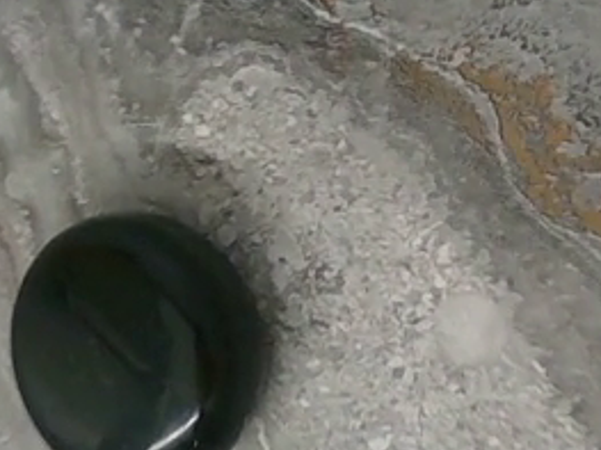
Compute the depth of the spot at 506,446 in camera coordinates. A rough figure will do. Approximately 14 cm.
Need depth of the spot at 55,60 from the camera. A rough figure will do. The camera is 18 cm from the spot at 55,60.
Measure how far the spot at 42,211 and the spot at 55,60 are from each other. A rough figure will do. They're about 3 cm apart.
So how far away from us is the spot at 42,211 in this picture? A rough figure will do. 18 cm from the camera.
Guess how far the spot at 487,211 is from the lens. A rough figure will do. Its depth is about 14 cm.
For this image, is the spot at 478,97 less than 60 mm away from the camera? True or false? False.
